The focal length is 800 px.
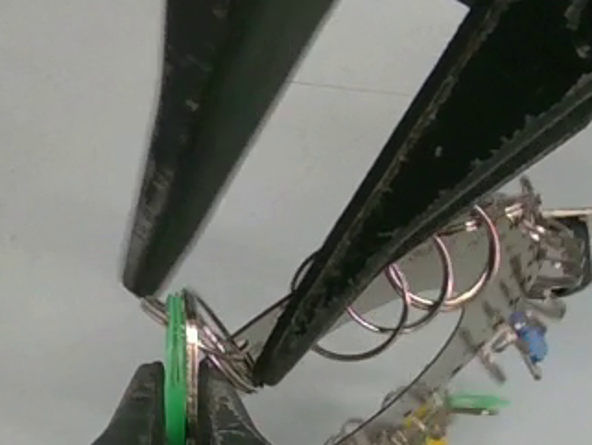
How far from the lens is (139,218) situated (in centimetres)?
12.8

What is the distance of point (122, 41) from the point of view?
502 millimetres

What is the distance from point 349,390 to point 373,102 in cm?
15.7

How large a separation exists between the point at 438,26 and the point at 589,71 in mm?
371

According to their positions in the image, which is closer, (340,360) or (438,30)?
(340,360)

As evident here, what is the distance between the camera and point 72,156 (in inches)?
18.99

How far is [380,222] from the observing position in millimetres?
114

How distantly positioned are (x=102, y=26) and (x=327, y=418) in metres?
0.289

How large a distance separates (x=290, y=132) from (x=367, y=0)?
0.088 metres

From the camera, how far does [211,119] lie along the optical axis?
11.8 cm

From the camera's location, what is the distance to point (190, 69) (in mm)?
113

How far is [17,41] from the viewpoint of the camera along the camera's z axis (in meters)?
0.525

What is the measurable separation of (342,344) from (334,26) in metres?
0.184

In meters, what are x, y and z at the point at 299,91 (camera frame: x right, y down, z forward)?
(0.000, -0.073, 0.459)

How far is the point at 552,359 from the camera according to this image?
1.239 ft

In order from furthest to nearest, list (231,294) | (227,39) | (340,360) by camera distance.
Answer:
(231,294) > (340,360) > (227,39)

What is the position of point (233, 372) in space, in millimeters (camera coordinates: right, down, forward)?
(-11, 26, 138)

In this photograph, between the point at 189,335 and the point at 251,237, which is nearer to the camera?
the point at 189,335

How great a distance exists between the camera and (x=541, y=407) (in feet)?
1.218

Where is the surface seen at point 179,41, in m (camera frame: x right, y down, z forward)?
(-0.017, -0.025, 0.112)

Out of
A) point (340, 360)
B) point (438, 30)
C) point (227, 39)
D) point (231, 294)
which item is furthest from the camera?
point (438, 30)

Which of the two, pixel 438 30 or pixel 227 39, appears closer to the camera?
pixel 227 39

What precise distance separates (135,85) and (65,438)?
216 mm
